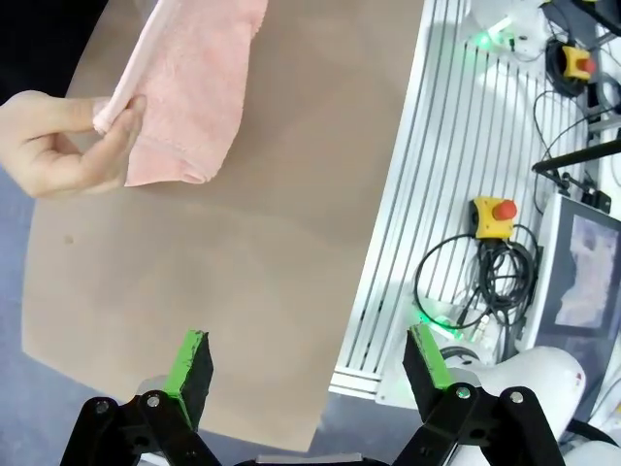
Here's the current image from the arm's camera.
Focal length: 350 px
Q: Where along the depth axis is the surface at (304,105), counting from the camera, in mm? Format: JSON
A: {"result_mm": 526}
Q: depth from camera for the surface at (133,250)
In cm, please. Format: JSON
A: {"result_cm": 51.9}
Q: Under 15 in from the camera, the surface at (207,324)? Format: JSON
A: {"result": false}
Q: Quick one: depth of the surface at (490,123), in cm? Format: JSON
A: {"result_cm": 68.7}
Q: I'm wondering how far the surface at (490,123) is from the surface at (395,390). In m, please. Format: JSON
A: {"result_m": 0.618}
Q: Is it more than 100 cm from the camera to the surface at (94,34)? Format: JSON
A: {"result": false}
